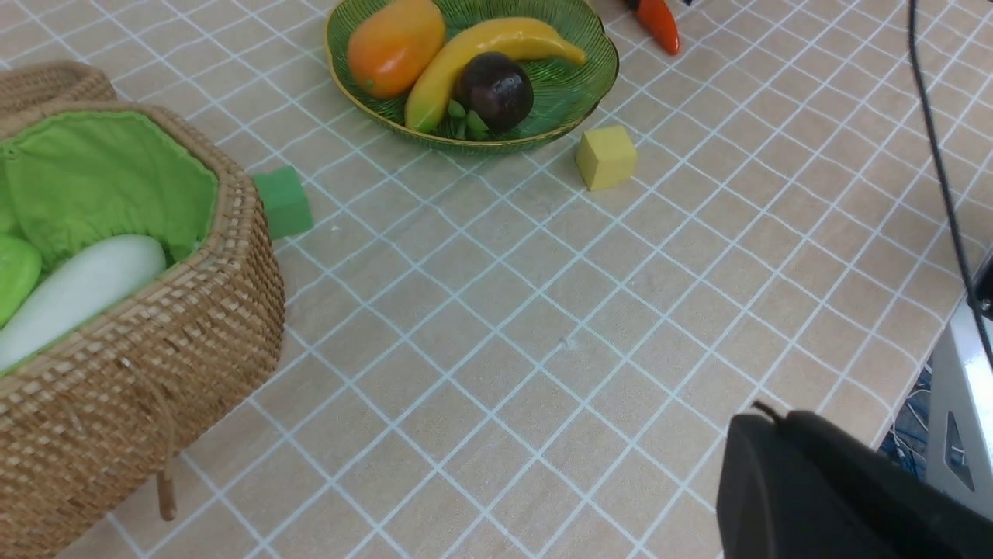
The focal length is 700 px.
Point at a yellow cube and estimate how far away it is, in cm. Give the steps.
Location: (605, 156)
Edges: (594, 129), (617, 184)
Size in pixels = sqrt((617 - 594)^2 + (184 - 129)^2) = 60 px
Real size ≈ 4.9 cm
Depth = focal length * real size / size in pixels = 700 * 4.9 / 60 = 57.2 cm
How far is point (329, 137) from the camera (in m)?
0.60
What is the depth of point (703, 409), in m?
0.47
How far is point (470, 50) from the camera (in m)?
0.58
